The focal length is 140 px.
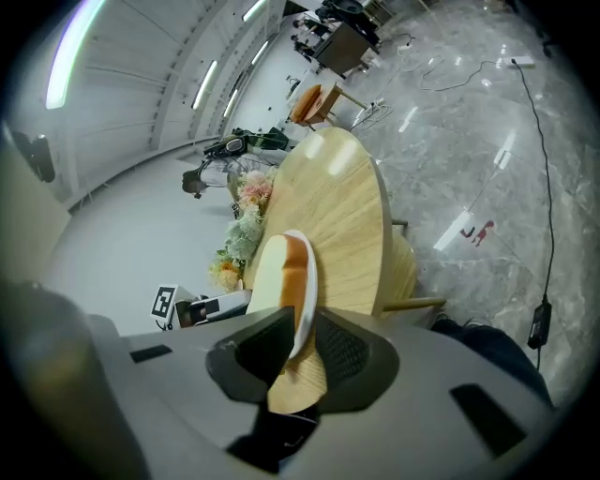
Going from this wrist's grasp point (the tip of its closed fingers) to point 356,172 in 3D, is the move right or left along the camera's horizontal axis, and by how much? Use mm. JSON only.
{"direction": "right", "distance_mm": 58}

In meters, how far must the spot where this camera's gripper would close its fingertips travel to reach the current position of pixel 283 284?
0.026

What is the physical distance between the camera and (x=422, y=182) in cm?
64.9

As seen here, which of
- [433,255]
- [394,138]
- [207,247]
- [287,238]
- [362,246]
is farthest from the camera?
[207,247]

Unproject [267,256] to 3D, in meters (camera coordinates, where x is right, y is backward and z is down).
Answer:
(-0.043, -0.166, 0.022)

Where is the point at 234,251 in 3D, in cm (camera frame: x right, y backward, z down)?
(-18.4, -35.8, 3.7)

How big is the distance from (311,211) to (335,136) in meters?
0.118

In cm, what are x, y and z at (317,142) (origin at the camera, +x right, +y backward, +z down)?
(2.5, -22.4, -16.9)

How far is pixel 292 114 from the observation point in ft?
4.564

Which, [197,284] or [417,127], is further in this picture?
[197,284]

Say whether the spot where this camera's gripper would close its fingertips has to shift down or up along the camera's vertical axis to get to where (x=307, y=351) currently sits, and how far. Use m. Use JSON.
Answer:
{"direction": "down", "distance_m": 0.058}

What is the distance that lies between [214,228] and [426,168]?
6.517 feet

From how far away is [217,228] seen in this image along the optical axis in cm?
151.9

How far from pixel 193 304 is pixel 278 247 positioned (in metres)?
0.173

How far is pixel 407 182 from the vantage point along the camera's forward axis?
735 millimetres

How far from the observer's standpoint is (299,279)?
0.397 ft

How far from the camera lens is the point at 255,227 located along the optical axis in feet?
1.106

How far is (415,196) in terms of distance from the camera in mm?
683

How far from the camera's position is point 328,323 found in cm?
8.5

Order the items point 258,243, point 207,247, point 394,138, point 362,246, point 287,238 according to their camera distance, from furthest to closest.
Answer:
point 207,247 → point 394,138 → point 258,243 → point 287,238 → point 362,246

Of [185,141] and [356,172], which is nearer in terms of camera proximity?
[356,172]

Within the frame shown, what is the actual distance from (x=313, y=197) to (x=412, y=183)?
87.7cm

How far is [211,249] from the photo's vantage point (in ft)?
4.158

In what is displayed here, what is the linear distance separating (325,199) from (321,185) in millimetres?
30

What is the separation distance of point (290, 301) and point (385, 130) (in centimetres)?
140.6

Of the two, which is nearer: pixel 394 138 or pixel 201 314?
pixel 201 314

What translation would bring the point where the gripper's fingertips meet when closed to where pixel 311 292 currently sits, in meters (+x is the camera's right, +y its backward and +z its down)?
(0.014, -0.014, -0.005)
